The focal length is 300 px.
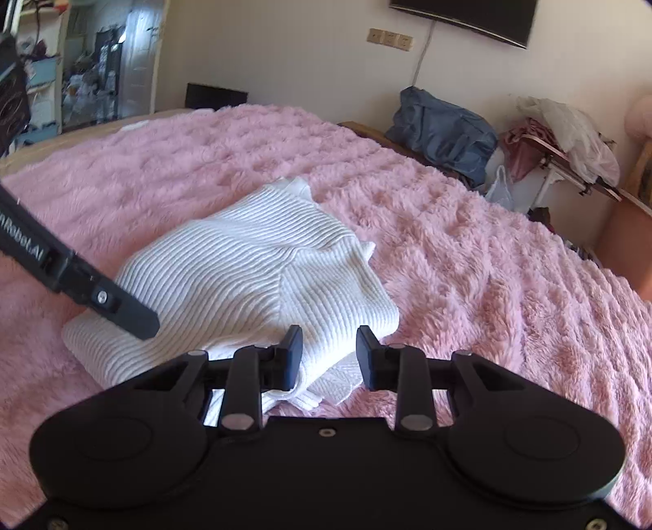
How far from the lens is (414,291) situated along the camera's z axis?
0.300 metres

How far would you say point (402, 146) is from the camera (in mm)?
1320

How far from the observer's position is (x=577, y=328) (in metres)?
0.318

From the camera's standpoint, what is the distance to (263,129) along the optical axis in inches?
23.90

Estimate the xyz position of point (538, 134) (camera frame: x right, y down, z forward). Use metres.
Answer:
(0.867, -0.522, 0.944)

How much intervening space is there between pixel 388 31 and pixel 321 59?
0.443m

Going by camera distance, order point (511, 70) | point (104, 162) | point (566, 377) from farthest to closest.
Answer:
1. point (511, 70)
2. point (104, 162)
3. point (566, 377)

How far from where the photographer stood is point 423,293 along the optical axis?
296 mm

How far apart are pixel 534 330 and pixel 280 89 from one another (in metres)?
1.931

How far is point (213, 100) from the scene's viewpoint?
6.080 feet

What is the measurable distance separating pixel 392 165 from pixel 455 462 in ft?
2.253

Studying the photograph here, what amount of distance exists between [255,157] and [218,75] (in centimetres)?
194.5

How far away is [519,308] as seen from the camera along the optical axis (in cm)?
30.1

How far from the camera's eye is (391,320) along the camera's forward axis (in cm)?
23.1

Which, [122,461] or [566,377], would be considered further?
[566,377]

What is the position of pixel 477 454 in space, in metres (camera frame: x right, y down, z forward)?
(0.028, 0.036, 0.043)

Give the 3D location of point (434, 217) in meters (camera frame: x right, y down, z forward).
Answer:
(0.172, -0.071, 0.463)

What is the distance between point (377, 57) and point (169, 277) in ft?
5.535

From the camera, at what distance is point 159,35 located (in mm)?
1710

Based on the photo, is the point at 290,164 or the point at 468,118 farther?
the point at 468,118

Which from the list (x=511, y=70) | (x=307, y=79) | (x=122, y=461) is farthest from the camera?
(x=307, y=79)

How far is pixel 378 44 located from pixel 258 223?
1602 millimetres
